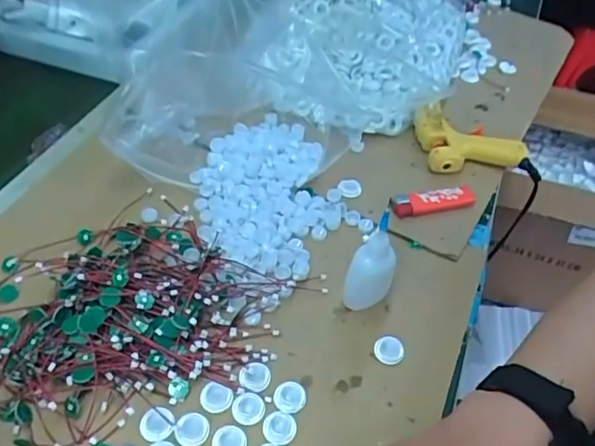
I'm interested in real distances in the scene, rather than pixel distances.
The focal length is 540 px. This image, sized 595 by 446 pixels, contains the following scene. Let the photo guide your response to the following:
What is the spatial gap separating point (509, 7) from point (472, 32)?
147mm

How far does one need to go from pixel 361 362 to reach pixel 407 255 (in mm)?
112

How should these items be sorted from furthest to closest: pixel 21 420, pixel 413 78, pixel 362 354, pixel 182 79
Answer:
pixel 413 78, pixel 182 79, pixel 362 354, pixel 21 420

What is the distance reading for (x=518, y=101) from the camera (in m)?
0.666

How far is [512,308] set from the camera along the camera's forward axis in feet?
4.174

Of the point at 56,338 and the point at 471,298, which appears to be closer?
the point at 56,338

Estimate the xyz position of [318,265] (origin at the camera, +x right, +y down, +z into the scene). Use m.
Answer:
(0.019, 0.037, 0.474)

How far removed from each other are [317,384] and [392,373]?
0.059 meters

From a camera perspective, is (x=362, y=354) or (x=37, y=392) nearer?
(x=37, y=392)

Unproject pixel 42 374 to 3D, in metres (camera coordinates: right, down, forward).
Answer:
(-0.177, 0.105, 0.377)

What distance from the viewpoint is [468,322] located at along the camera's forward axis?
0.443 m

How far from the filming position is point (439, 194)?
517mm

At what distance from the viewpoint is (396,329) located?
434mm

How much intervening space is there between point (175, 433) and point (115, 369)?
0.210 ft

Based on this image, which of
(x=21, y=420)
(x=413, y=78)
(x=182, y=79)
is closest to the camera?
(x=21, y=420)

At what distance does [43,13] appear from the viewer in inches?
23.78

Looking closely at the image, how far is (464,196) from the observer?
1.708 ft

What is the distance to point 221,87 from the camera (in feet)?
1.792

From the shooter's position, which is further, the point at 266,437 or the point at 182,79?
the point at 182,79

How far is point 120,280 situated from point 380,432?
221 mm

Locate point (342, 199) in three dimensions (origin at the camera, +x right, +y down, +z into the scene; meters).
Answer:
(0.043, -0.022, 0.519)

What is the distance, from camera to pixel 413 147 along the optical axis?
22.64 inches

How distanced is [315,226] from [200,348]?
15.7 centimetres
